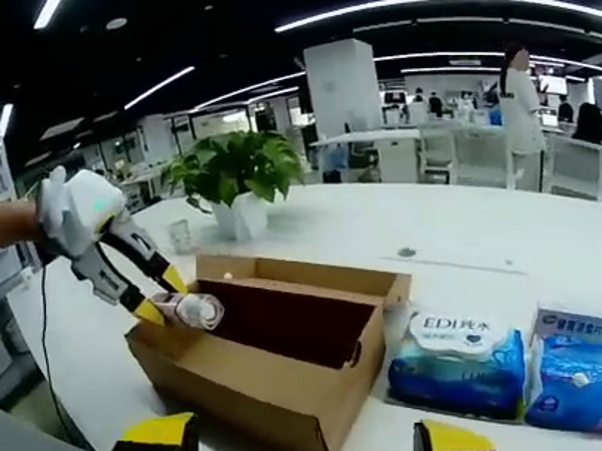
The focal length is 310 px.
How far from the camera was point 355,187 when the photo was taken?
1205 mm

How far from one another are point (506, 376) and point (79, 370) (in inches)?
25.32

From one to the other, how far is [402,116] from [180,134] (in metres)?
4.329

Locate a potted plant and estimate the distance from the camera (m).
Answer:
(239, 169), 0.778 m

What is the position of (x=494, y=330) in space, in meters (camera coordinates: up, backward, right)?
(-0.099, -0.262, 0.198)

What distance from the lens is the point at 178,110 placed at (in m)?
5.826

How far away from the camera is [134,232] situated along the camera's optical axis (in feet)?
0.994

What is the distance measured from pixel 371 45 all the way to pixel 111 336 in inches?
260.76

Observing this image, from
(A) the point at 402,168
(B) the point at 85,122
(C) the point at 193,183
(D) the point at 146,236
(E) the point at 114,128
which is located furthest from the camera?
(E) the point at 114,128

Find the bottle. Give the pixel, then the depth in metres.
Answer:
[194,310], 0.269 metres

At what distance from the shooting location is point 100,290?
26.3 cm

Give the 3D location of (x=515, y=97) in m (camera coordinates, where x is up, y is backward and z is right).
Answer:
(1.101, -1.921, 1.660)

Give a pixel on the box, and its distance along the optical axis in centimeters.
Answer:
(261, 377), 35.9 centimeters

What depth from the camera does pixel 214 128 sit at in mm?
5962

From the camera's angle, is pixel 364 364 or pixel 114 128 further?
pixel 114 128

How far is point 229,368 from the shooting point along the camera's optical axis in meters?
0.383

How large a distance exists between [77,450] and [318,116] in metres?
5.843

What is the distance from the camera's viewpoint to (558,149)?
1.642 metres

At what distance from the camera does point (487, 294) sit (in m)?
0.428

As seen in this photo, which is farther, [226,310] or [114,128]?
[114,128]
